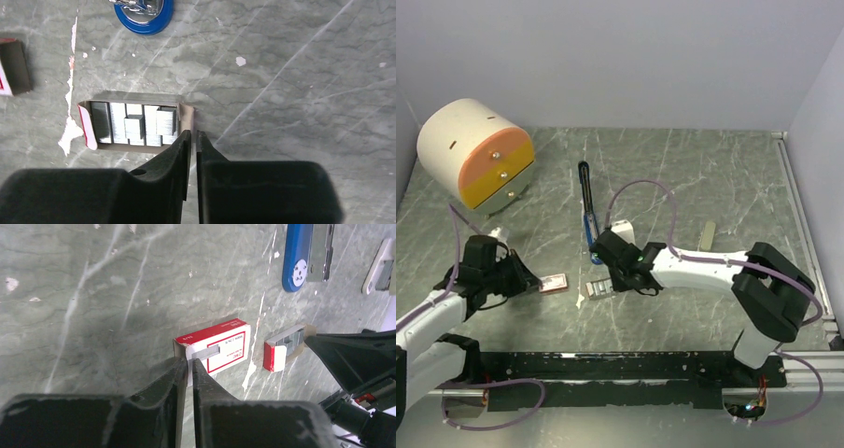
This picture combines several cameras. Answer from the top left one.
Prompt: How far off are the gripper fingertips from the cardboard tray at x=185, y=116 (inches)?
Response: That's about 0.6 in.

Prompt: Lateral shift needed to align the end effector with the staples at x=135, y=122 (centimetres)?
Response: From here, 4.5 cm to the left.

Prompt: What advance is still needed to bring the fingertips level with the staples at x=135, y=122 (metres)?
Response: Close to 0.011 m.

